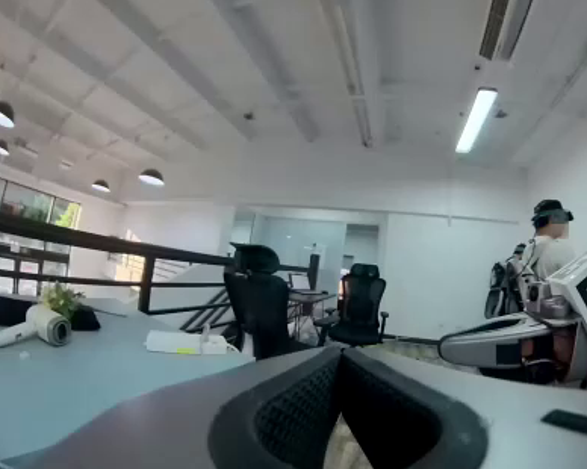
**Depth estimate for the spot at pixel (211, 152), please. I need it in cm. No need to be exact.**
541 centimeters

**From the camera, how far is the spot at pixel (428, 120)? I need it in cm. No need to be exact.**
295 centimeters

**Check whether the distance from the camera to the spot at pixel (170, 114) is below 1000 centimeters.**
Yes

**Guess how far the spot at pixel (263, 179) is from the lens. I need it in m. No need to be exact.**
4.70 meters

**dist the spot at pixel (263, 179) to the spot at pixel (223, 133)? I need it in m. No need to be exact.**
1.51 meters

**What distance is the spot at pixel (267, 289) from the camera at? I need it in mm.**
1187 millimeters

